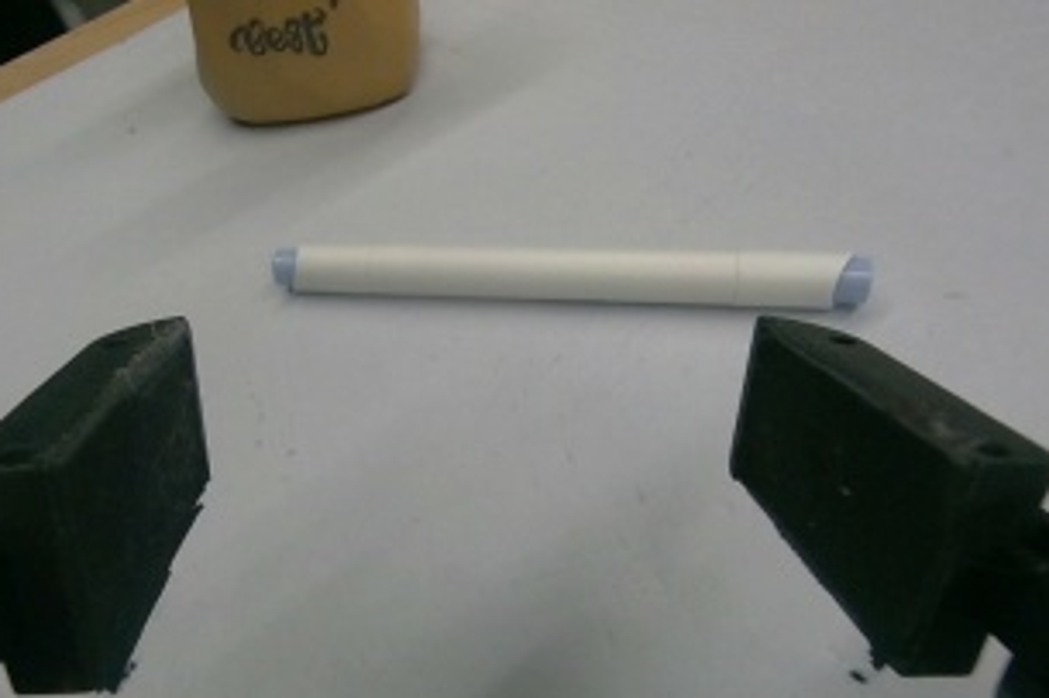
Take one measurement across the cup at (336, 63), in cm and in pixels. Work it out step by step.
Real size ≈ 7.4 cm
Opposite edges: (197, 63), (417, 63)
Apparent size = 417 - 197 = 220 px
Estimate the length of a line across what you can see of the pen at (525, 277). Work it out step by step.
Real size ≈ 14.5 cm
Opposite edges: (273, 274), (868, 282)
Apparent size = √((868 - 273)² + (282 - 274)²) = 595 px
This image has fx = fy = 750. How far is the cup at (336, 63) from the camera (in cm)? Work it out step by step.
Distance = focal length × real size / apparent size = 750 × 7.4 / 220 = 25.2 cm
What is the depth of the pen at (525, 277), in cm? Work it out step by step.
Distance = focal length × real size / apparent size = 750 × 14.5 / 595 = 18.3 cm
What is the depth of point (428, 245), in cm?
21.1
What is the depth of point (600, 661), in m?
0.132
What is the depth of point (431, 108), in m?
0.256
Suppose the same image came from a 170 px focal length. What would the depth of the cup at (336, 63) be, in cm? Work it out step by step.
Distance = focal length × real size / apparent size = 170 × 7.4 / 220 = 5.7 cm
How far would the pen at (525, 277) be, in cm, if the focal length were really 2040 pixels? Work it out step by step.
Distance = focal length × real size / apparent size = 2040 × 14.5 / 595 = 49.7 cm
